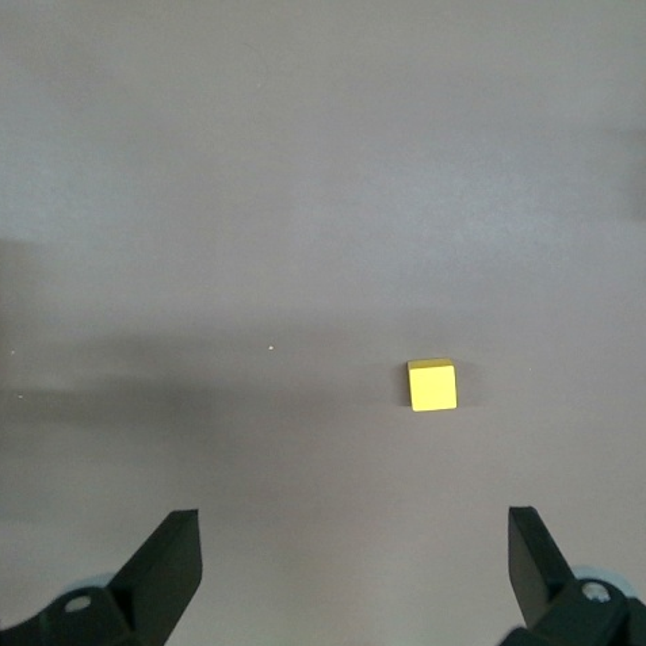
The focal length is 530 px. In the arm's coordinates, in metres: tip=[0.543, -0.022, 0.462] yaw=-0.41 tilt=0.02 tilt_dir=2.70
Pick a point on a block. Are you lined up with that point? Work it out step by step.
Block: at (432, 388)
Spot straight below the gripper: (383, 332)
Gap right in the image ≈ 0.054 m
Gap up in the image ≈ -0.057 m
Image right, in the arm's axes = (cos(yaw), sin(yaw)) = (cos(-0.41), sin(-0.41)) = (0.917, -0.399)
Image up, in the arm's axes = (-sin(yaw), cos(yaw)) = (0.399, 0.917)
Move = gap right × image right + gap up × image up = 0.054 × (0.917, -0.399) + (-0.057) × (0.399, 0.917) = (0.027, -0.074) m
Goal = tip + move = (0.543, -0.022) + (0.027, -0.074) = (0.570, -0.096) m
Distance to move = √(0.027² + (-0.074)²) = 0.079 m
Lined up (within 0.02 m)? 0.079 ≥ 0.02, so no
